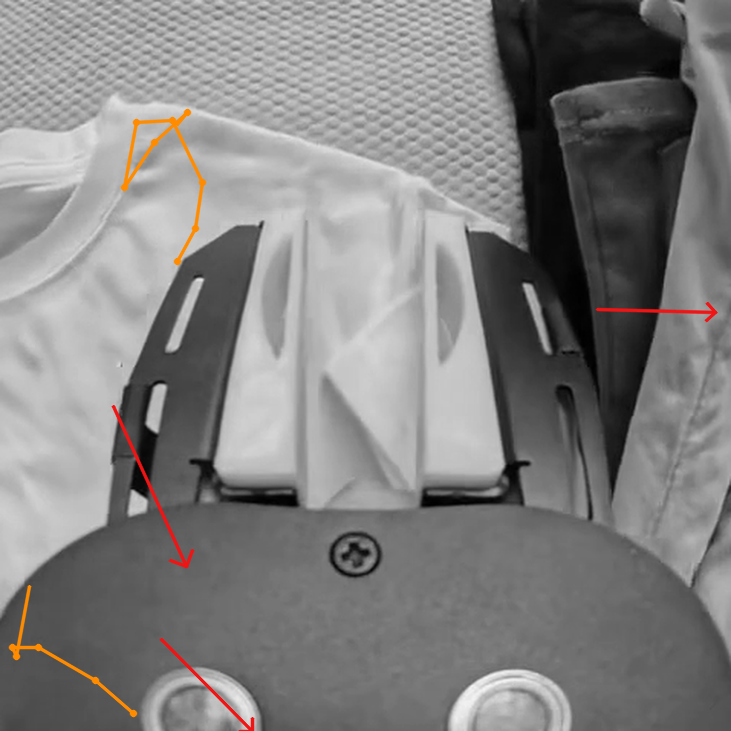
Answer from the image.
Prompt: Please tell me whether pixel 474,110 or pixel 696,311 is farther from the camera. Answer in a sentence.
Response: That's pixel 474,110.

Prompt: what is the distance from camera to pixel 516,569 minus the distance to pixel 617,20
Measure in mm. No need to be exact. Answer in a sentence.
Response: Depth difference is -66 millimetres.

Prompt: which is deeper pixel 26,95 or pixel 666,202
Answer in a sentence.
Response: The farther one is pixel 26,95.

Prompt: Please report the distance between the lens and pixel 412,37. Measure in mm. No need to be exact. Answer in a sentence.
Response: It's roughly 195 millimetres from the lens.

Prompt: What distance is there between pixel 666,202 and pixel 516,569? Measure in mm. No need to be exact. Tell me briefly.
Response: Estimated: 130 millimetres.

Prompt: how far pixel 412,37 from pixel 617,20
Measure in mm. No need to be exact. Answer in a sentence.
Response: That's roughly 123 millimetres.

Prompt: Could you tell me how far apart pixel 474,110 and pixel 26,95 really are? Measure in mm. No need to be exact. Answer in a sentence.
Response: The distance is about 274 millimetres.

